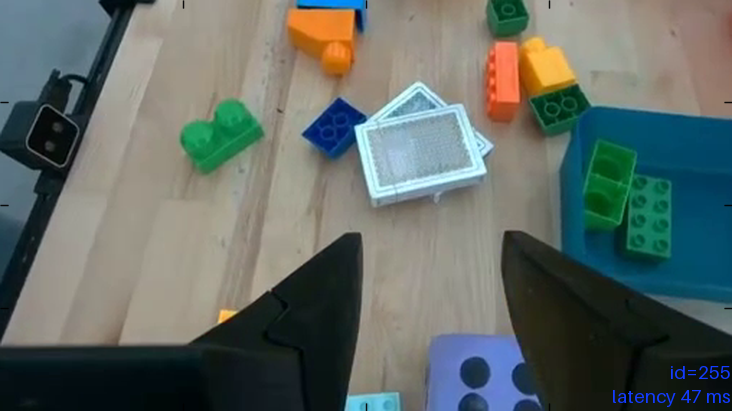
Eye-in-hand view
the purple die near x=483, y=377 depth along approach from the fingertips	0.104m.
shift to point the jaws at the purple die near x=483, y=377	0.044m right and 0.141m down.
